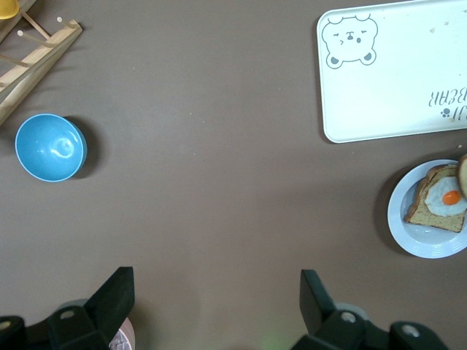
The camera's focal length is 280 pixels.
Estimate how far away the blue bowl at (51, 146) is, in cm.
56.4
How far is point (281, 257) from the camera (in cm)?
65.1
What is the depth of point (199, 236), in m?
0.641
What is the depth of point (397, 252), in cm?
65.4
